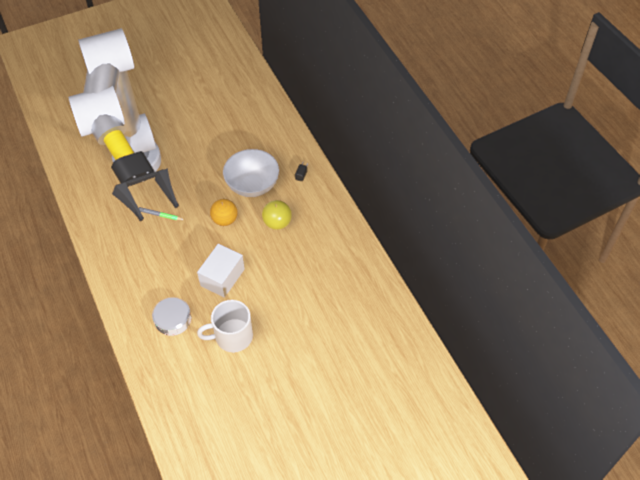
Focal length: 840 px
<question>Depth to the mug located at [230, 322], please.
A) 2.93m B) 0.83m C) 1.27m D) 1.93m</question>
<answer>D</answer>
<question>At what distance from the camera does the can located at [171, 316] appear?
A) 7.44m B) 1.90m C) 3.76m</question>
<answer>B</answer>
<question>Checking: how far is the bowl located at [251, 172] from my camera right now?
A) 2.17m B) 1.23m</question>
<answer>A</answer>
